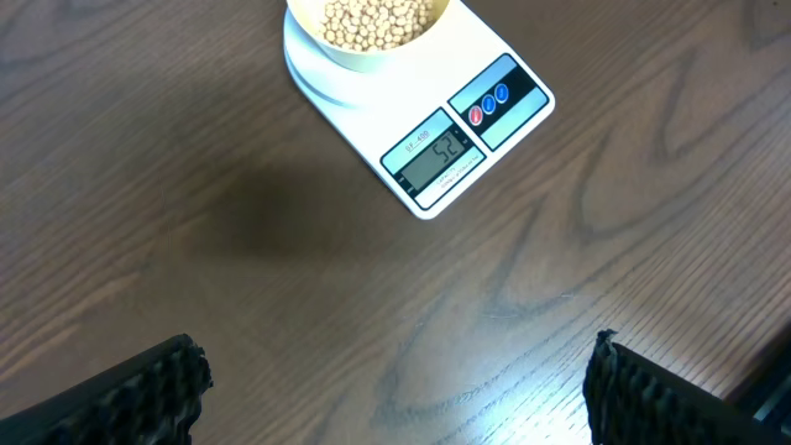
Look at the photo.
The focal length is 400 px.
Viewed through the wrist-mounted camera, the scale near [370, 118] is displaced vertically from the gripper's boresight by 0.6 centimeters up.
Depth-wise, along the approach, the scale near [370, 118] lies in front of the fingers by 25.4 centimeters.
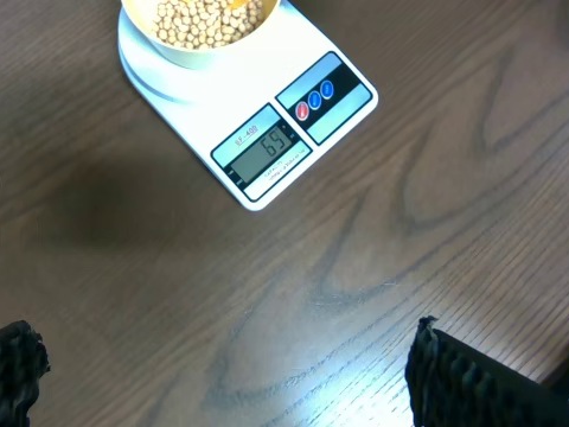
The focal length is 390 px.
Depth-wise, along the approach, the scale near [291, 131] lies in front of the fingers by 24.9 centimeters.
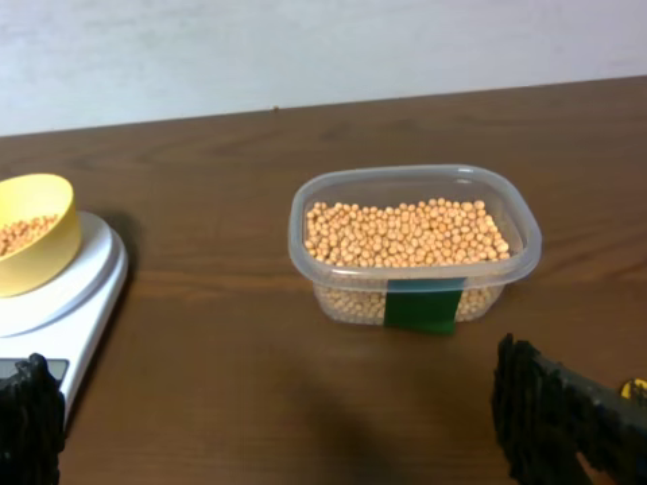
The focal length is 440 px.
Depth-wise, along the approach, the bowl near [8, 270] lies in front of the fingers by 20.1 centimeters.
